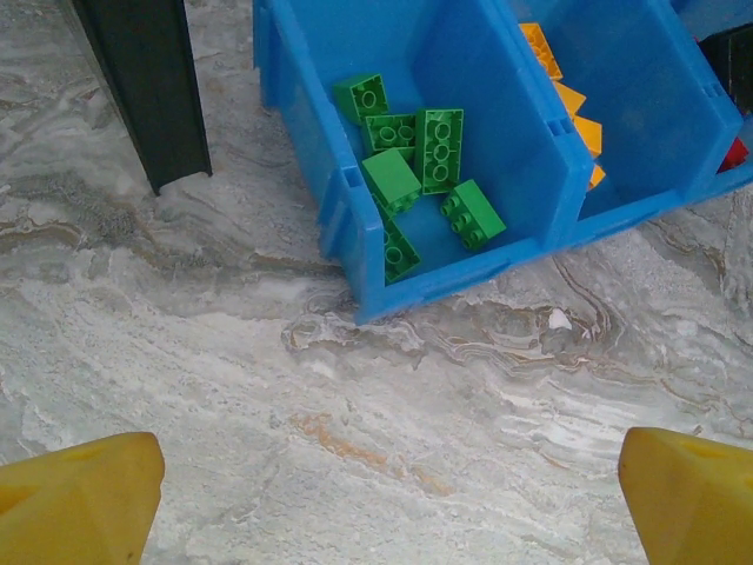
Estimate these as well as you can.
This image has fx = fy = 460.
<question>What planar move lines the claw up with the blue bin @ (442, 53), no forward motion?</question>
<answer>That's 1.7 inches right and 3.1 inches up.</answer>
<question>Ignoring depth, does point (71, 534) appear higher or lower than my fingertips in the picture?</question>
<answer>Point (71, 534) is lower in the picture.</answer>
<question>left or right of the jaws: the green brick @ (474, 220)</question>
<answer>Pretty sure it's right.</answer>
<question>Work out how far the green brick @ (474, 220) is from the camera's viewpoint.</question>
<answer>Maybe 13.9 inches.</answer>
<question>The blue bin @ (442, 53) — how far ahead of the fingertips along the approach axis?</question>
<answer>About 13.8 inches, forward only.</answer>
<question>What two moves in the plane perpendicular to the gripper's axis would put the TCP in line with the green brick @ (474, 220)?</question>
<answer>You'd move 2.6 inches right and 1.5 inches down.</answer>
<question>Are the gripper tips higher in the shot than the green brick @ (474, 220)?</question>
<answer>No.</answer>
